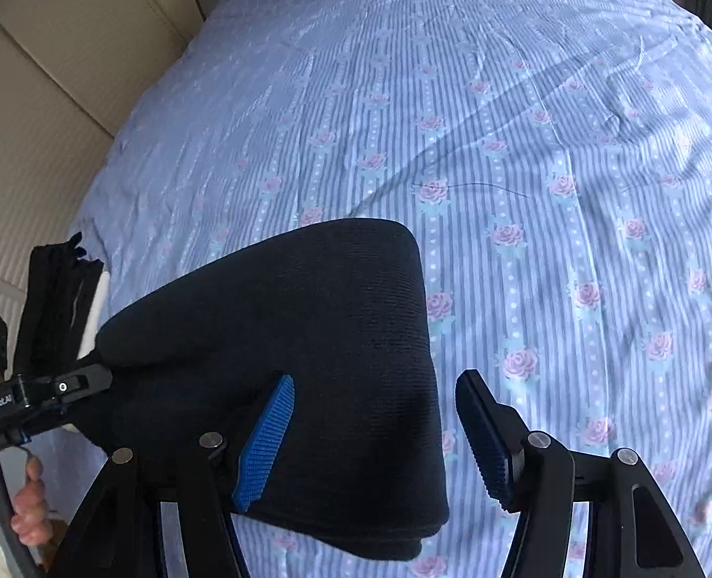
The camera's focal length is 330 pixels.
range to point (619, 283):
16.6cm
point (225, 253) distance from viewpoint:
30.2cm
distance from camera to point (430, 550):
15.5cm
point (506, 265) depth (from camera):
20.2cm
